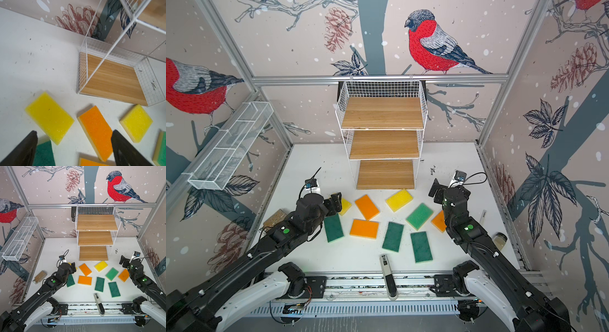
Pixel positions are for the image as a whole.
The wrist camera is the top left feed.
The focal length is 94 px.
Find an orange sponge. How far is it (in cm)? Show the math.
Position in the image: (96, 132)
Edge pixels: (88, 139), (110, 127)
Size in pixels = √((110 - 88)² + (139 - 127)²) = 25 px
Physical size ≈ 7.4 cm
Distance from the camera = focal length · physical size / size in pixels = 94 · 7.4 / 25 = 27.8 cm
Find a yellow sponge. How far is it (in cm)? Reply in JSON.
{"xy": [49, 117], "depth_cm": 23.8}
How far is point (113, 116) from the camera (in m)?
0.319
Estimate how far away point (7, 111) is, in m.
0.237
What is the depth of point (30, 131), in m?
0.230
